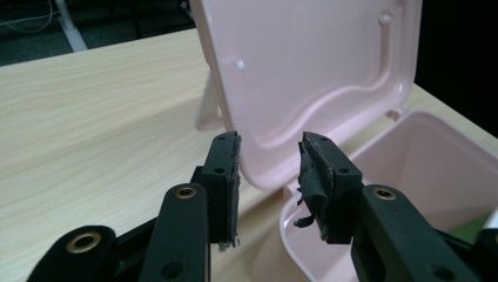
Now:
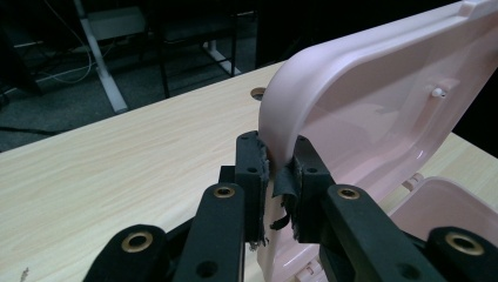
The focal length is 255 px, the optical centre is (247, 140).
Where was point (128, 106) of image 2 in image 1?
hidden
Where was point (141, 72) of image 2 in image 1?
[112, 27]
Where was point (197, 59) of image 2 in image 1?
[175, 19]
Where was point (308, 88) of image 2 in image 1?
moved
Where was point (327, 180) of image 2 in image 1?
on the gripper
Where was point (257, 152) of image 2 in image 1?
on the gripper
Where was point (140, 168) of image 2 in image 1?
[112, 105]
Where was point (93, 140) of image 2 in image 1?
[56, 73]
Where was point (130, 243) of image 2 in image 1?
on the gripper
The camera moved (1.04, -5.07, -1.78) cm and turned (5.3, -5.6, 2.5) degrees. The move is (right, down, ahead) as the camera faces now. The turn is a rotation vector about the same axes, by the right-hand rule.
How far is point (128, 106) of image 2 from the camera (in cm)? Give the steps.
Match in image 1: hidden, so can't triangulate
Depth ≈ 144.6 cm
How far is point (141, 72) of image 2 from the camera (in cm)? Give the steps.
Match in image 1: (112, 27)
Lens distortion: small
With the camera's turn undone = (112, 27) rotated by (-5.3, 5.6, -2.5) degrees = (142, 63)
Shift in y = 63 − 72 = -9 px, too small to triangulate
Depth ≈ 169.7 cm
